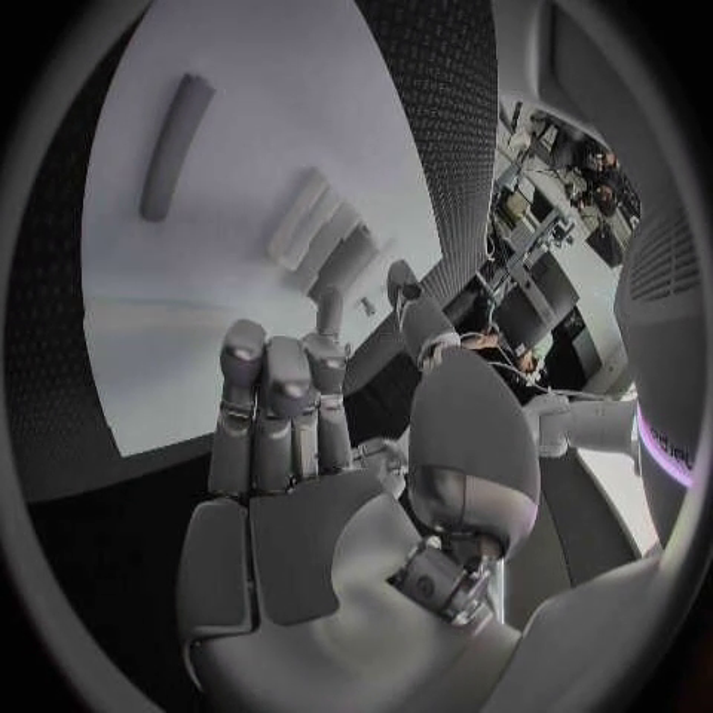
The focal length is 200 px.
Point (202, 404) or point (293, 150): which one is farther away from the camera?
point (202, 404)
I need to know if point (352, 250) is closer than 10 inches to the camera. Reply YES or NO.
YES
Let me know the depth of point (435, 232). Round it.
9 inches
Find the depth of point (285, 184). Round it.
4 inches
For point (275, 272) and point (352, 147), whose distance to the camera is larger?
point (275, 272)
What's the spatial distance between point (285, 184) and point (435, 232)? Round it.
8 inches
